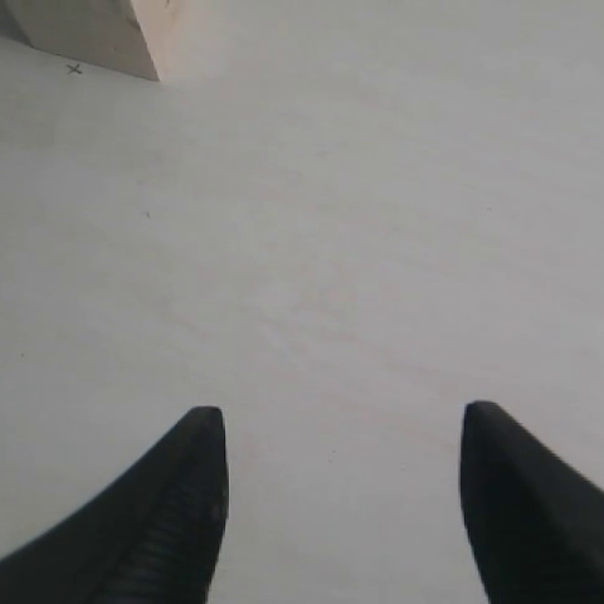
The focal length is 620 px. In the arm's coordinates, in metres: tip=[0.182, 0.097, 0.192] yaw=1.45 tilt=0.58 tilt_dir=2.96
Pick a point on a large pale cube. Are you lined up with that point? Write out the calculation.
Large pale cube: at (125, 37)
Spot straight below the gripper: (314, 431)
Offset right in the image ≈ -0.108 m
Offset up in the image ≈ 0.209 m
Image right, in the arm's axes = (cos(yaw), sin(yaw)) = (cos(1.45), sin(1.45)) = (0.121, 0.993)
Image up, in the arm's axes = (-sin(yaw), cos(yaw)) = (-0.993, 0.121)
Move = offset right × image right + offset up × image up = -0.108 × (0.121, 0.993) + 0.209 × (-0.993, 0.121) = (-0.221, -0.082) m
Goal = tip + move = (0.182, 0.097) + (-0.221, -0.082) = (-0.039, 0.015) m
Distance to move = √((-0.221)² + (-0.082)²) = 0.236 m
Lined up (within 0.02 m)? 0.236 ≥ 0.02, so no
